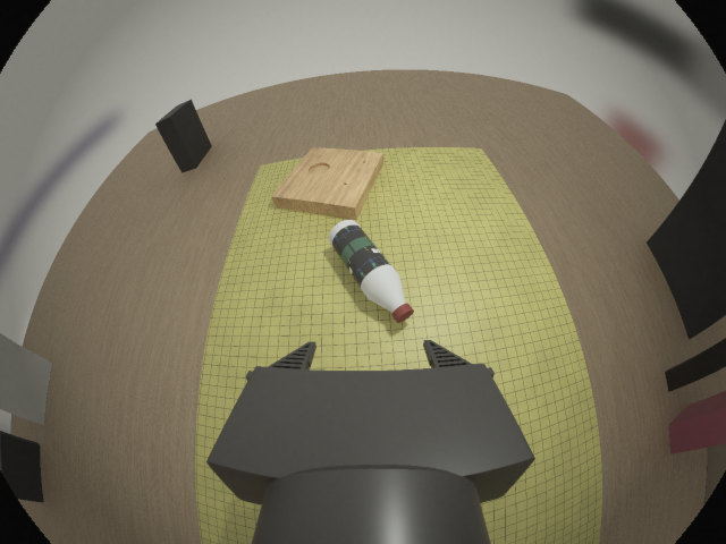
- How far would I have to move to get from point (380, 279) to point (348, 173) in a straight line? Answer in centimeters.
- 29.9 centimeters
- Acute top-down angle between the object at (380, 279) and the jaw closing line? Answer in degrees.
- 60°
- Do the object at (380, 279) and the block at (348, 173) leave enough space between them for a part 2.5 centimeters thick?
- yes
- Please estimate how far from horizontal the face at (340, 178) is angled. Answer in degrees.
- 0°
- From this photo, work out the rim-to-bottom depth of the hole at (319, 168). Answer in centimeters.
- 0.9 centimeters
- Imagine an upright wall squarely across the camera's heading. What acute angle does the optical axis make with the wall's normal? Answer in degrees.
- 57°
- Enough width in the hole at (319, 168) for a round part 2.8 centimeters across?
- yes
